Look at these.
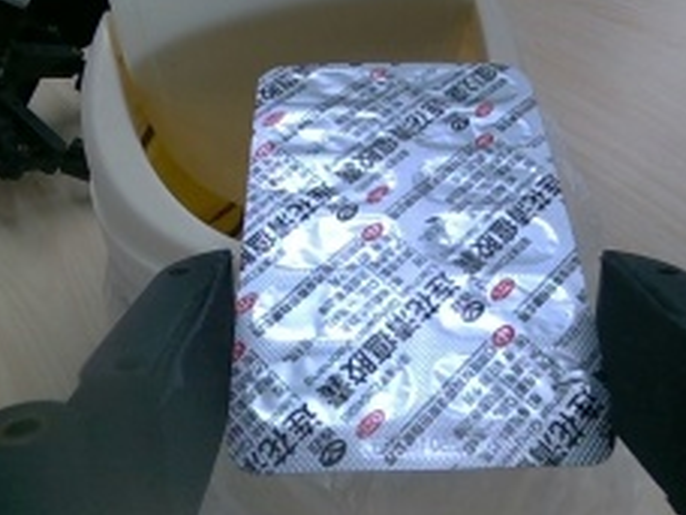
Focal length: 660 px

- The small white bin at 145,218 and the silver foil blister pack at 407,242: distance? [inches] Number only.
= 3.1
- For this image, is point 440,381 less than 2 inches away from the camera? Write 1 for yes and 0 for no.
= 0
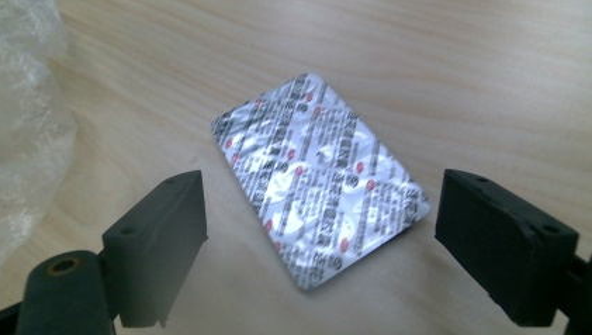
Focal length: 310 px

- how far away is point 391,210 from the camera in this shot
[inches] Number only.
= 4.5
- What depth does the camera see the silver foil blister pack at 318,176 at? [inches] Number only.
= 4.8
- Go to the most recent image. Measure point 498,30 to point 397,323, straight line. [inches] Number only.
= 6.3
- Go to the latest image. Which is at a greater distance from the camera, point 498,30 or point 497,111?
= point 498,30
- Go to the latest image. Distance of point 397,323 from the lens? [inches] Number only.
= 4.1
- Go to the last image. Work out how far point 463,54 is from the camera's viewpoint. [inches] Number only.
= 6.3
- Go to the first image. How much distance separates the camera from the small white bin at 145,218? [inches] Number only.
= 6.0
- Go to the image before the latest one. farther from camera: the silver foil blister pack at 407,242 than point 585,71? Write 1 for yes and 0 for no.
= 0
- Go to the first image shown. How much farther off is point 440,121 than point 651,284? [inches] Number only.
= 1.4
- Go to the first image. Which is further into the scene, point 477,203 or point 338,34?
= point 338,34
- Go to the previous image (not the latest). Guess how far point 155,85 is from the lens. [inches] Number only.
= 6.3
